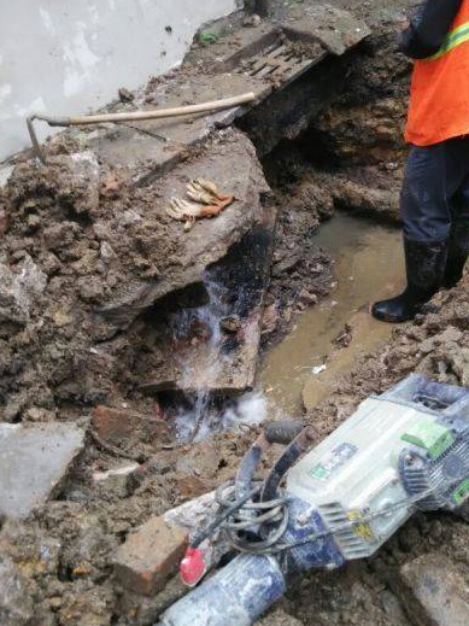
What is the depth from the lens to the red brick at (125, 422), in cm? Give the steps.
Edges: (91, 422), (169, 431)
True size across the view ~ 39.7 cm
Size in pixels = sqrt((169 - 91)**2 + (431 - 422)**2) = 79 px
Focal length ~ 660 px
Depth = focal length * true size / size in pixels = 660 * 39.7 / 79 = 331.7 cm
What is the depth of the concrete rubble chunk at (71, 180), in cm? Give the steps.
Edges: (78, 151), (78, 216)
True size across the view ~ 35.9 cm
Size in pixels = 216 - 151 = 65 px
Depth = focal length * true size / size in pixels = 660 * 35.9 / 65 = 364.5 cm
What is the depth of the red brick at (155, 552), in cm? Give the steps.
Edges: (175, 524), (127, 591)
True size across the view ~ 25.1 cm
Size in pixels = sqrt((175 - 127)**2 + (591 - 524)**2) = 82 px
Depth = focal length * true size / size in pixels = 660 * 25.1 / 82 = 202.0 cm
